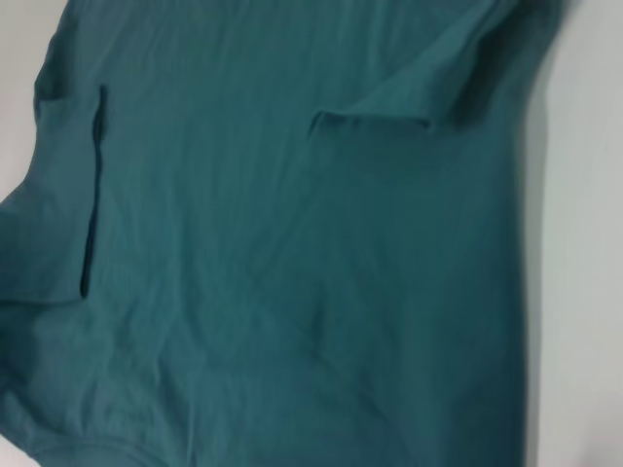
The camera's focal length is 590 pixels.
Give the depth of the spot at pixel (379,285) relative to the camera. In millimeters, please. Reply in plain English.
The spot at pixel (379,285) is at a depth of 266 millimeters.
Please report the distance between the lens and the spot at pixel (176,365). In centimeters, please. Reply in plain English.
The z-distance from the camera to the spot at pixel (176,365) is 34.8 centimeters.
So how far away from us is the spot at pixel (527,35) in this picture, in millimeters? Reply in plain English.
In camera coordinates, the spot at pixel (527,35) has a depth of 248 millimeters.
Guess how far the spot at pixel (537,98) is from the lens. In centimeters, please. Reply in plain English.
From the viewpoint of this photo, the spot at pixel (537,98) is 24.0 centimeters away.
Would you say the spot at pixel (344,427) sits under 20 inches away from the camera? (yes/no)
yes
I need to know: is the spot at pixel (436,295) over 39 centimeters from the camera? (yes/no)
no
